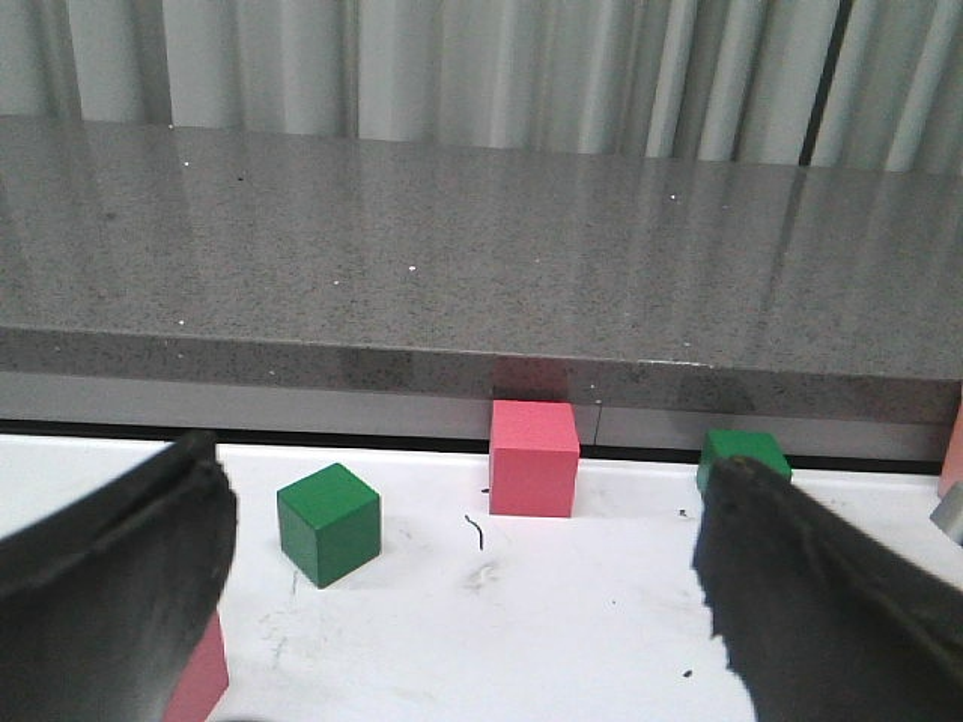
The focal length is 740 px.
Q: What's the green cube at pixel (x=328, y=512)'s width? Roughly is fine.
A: The real width of the green cube at pixel (x=328, y=512) is roughly 3in.
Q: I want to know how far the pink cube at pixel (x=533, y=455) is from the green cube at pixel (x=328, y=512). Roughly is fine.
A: distance from the pink cube at pixel (x=533, y=455) to the green cube at pixel (x=328, y=512) is roughly 6in
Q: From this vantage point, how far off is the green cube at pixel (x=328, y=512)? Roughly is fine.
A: The depth of the green cube at pixel (x=328, y=512) is 18in.
